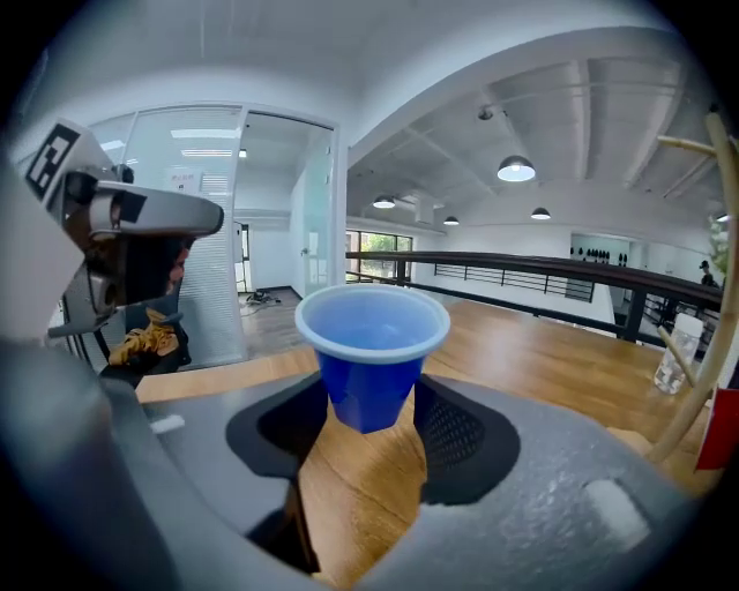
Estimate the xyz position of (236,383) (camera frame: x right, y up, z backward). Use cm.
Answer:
(-20.3, -14.6, -20.7)

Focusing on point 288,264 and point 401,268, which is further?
point 288,264

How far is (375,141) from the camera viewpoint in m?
1.44

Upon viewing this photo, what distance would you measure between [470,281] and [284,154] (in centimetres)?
723.1

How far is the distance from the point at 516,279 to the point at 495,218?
221.6 centimetres

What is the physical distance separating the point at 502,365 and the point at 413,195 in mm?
4607

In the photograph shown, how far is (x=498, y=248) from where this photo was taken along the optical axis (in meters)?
5.22

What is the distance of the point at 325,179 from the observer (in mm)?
1623

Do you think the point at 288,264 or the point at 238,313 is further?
the point at 288,264

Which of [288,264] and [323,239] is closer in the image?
[323,239]

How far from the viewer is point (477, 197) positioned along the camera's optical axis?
540.5 centimetres

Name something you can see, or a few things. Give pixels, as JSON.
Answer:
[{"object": "blue cup", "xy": [372, 352]}]

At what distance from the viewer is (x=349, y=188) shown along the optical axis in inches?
171.69

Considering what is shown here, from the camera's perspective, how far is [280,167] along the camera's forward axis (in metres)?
3.52

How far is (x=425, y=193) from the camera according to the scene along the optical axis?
13.627 ft

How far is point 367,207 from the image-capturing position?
4828 millimetres

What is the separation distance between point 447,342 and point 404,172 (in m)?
5.05

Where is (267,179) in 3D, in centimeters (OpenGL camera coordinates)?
(-245.4, 260.9, -343.4)
